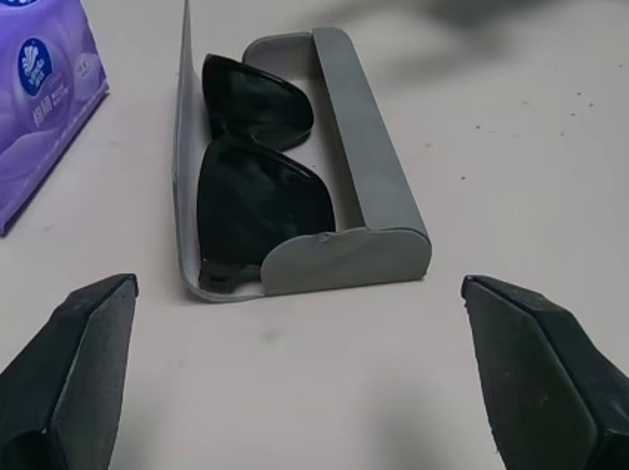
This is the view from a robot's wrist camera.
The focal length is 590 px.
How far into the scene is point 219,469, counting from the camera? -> about 157 mm
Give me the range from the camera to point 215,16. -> about 401 mm
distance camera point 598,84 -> about 304 mm
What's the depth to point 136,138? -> about 291 mm
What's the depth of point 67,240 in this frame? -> about 234 mm
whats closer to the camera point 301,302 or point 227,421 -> point 227,421
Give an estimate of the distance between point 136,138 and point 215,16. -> about 151 mm
